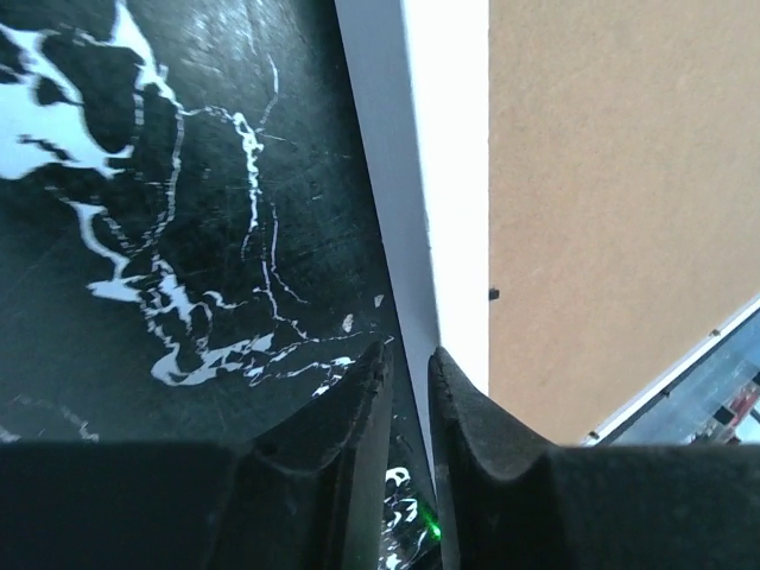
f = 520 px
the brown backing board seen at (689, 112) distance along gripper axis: 69 millimetres
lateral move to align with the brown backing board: right: 92 millimetres
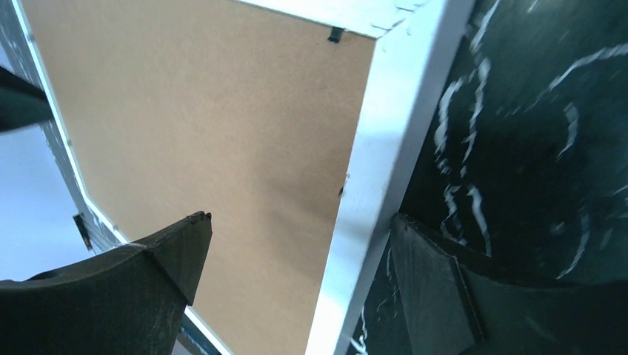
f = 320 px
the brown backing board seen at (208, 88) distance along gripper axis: 87 millimetres
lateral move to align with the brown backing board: left: 56 millimetres
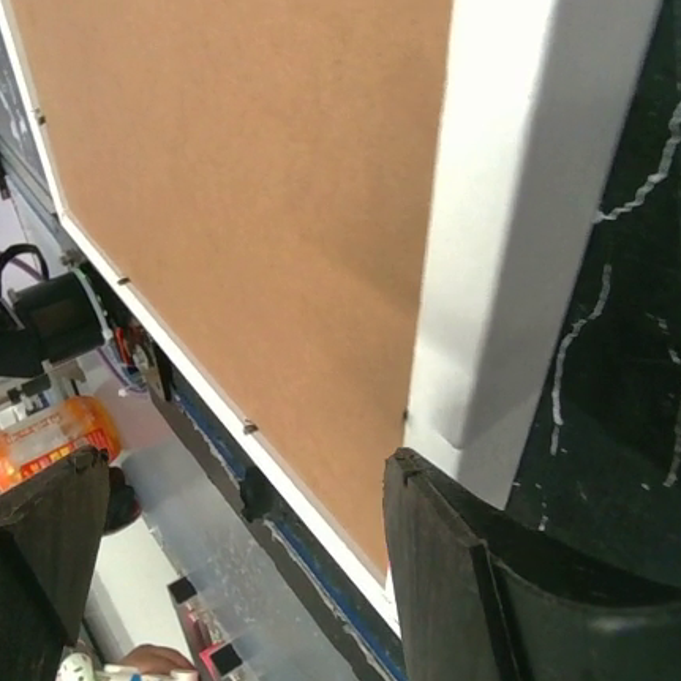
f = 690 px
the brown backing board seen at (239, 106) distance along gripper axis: 91 millimetres
